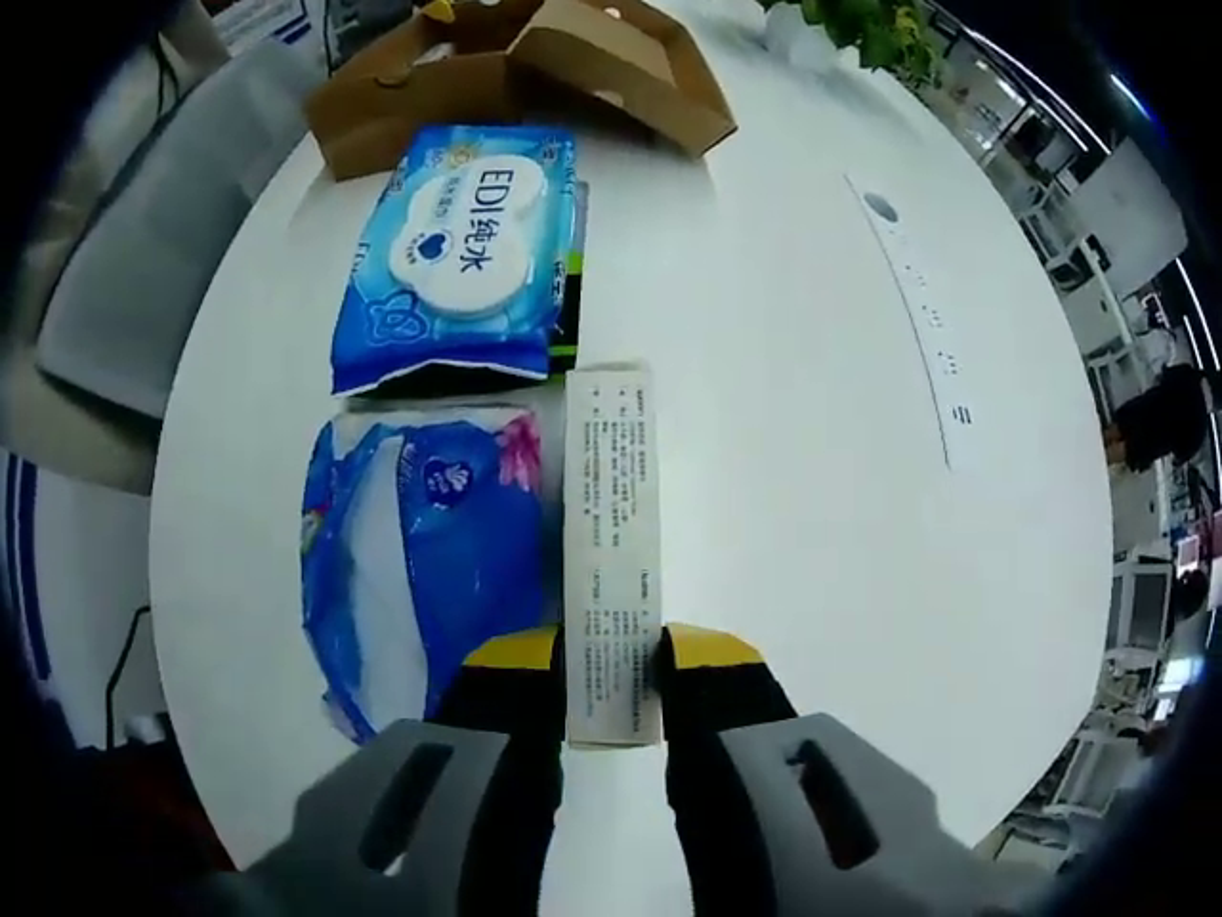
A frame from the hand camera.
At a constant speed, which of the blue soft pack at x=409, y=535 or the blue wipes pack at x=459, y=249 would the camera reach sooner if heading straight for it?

the blue soft pack

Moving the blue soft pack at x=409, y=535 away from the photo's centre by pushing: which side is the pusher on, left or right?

right

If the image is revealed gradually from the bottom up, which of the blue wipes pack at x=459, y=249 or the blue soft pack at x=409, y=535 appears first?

the blue soft pack

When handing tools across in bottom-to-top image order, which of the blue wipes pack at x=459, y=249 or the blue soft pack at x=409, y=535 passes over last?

the blue wipes pack

